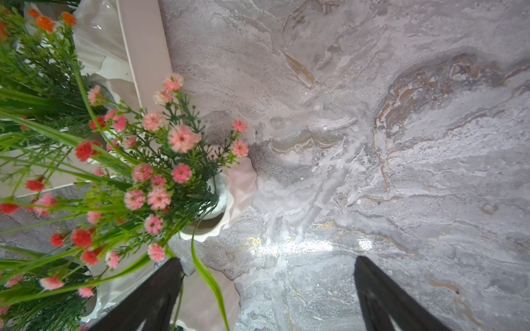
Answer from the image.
**Question:** In this wrist-cam shot, is the pink-blossomed pot at (236, 187) on the left or the right side of the fingers?
**Answer:** left

**Question:** 6 cm forward along the gripper axis — would that still leave it short of the pink-blossomed pot at (236, 187)? (yes/no)
**Answer:** yes

